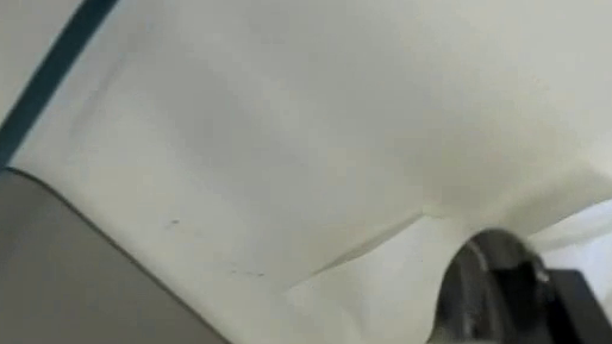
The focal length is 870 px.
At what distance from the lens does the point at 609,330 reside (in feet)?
0.448

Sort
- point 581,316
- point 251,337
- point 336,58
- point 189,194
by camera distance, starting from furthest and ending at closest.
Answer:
point 251,337 > point 189,194 > point 336,58 > point 581,316

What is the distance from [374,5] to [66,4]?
11.7 centimetres

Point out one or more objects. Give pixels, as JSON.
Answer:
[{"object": "shiny spoon", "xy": [460, 299]}]

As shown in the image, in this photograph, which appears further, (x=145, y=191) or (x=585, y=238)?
(x=145, y=191)

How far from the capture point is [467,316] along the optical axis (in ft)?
0.546

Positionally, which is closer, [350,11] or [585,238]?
[350,11]

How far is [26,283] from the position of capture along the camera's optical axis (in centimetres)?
36.6

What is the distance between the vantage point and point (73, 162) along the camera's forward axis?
39.4 cm

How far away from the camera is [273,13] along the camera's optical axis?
0.334 meters

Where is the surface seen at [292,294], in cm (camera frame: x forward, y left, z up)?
(42.3, 0.6, -6.0)

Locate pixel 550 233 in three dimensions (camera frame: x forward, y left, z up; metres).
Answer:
(0.368, -0.105, -0.027)

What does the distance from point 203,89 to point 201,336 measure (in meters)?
0.139

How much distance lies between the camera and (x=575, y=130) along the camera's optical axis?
13.47 inches

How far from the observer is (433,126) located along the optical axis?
1.155 ft

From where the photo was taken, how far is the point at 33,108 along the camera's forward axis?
12.34 inches

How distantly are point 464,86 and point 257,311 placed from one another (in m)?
0.164

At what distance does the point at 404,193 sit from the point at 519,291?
221mm
